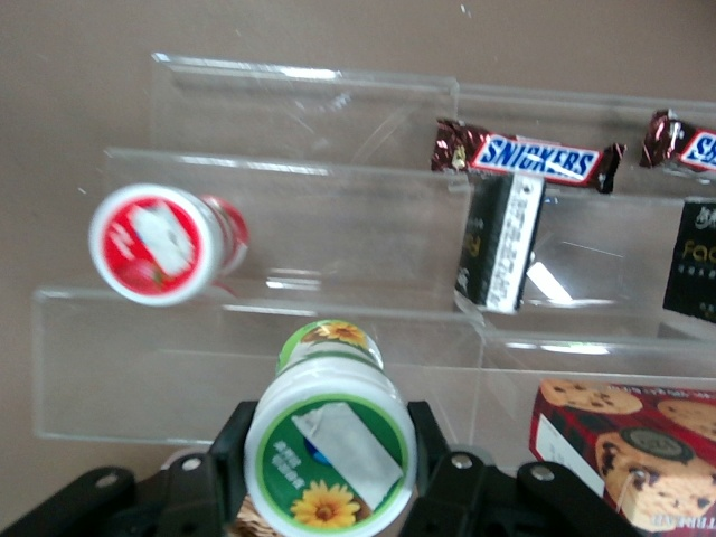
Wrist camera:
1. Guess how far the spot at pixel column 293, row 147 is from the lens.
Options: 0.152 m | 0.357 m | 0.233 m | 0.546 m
0.357 m
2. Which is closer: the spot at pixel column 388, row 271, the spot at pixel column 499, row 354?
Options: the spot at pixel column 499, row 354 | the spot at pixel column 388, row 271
the spot at pixel column 499, row 354
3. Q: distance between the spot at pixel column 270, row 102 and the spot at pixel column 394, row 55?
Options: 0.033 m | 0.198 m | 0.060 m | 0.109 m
0.109 m
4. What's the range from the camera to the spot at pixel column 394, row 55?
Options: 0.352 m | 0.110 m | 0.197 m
0.352 m
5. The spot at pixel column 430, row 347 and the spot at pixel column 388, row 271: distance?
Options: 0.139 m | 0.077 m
0.139 m
